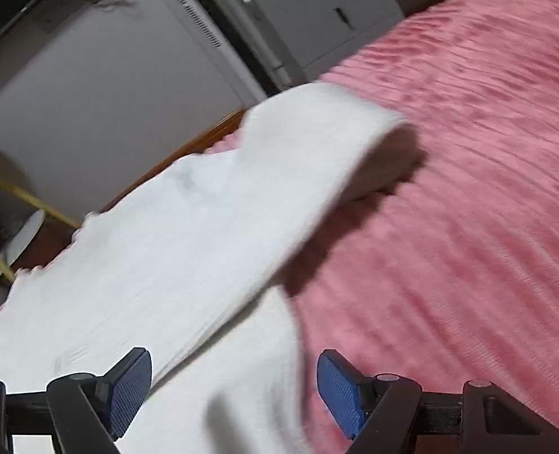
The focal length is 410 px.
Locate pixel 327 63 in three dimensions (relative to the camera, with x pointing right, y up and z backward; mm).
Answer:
(152, 495, -1208)

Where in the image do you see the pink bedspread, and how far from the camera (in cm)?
[535, 159], 17.7 cm

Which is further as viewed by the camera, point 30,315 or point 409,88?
point 30,315

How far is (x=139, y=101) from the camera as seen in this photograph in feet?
5.212

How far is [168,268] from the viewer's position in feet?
0.872

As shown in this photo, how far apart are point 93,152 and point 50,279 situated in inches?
56.65

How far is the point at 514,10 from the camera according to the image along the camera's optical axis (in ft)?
0.920

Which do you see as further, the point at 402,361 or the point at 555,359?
the point at 402,361

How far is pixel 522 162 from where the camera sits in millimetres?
180

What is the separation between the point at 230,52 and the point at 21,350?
119.4 cm

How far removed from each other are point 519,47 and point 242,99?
4.905ft

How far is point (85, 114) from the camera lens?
155.4 centimetres

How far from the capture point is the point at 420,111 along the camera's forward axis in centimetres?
25.2

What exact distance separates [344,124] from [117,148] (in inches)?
64.53

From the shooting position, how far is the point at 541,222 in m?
0.153

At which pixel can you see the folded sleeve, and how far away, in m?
[315, 142], 0.220 m

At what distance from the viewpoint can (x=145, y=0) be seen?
4.517ft

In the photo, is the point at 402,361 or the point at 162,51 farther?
the point at 162,51

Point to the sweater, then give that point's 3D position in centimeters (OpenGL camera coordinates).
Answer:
[135, 294], at (-9.6, -4.5, -26.9)

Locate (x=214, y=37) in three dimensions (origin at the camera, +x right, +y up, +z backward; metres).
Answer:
(-0.195, 0.620, -1.264)
